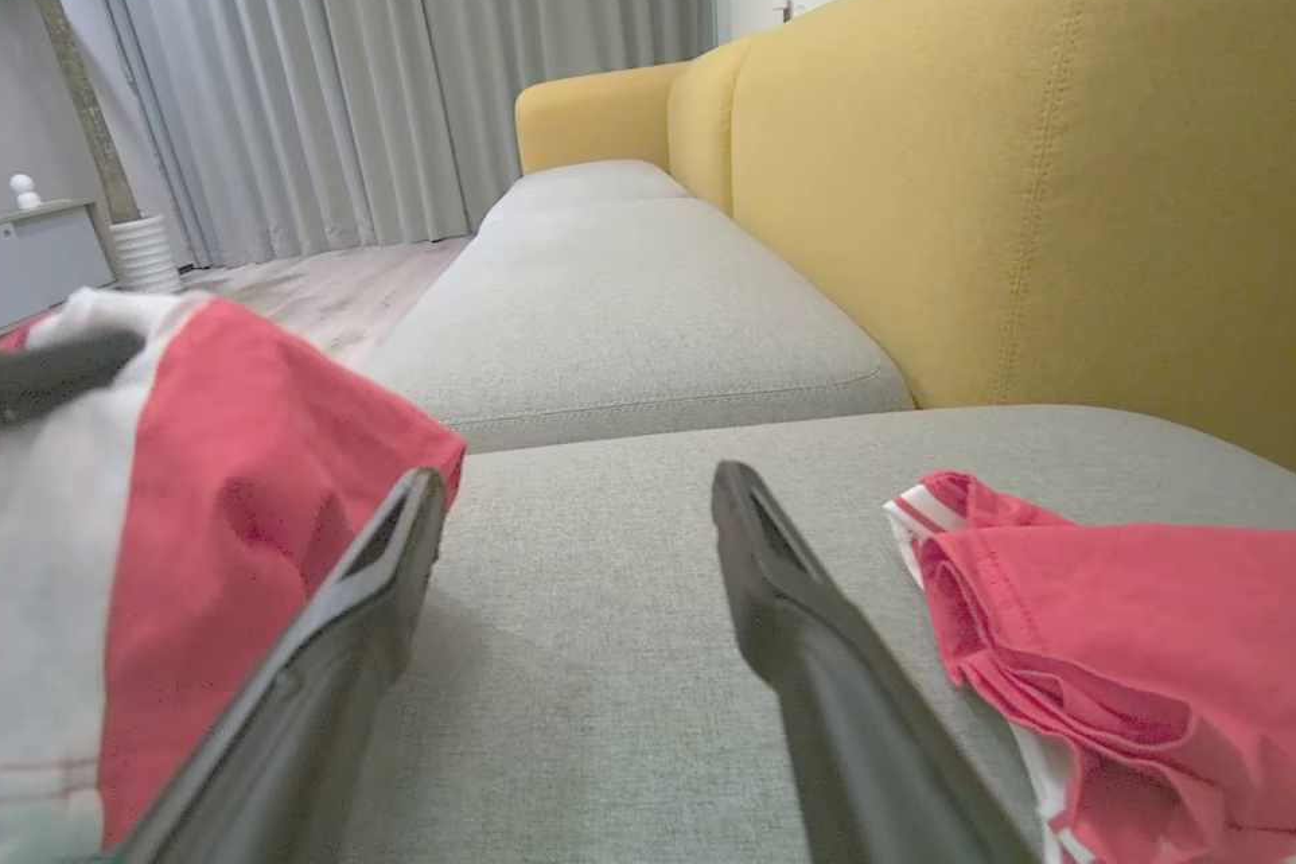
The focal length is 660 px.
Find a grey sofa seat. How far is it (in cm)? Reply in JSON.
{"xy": [613, 323], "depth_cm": 66.3}
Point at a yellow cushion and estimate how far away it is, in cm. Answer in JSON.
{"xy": [1085, 132], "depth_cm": 43.1}
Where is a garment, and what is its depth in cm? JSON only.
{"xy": [1193, 657], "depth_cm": 17.4}
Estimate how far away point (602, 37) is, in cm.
320.0
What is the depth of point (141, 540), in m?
0.136
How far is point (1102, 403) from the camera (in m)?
0.503
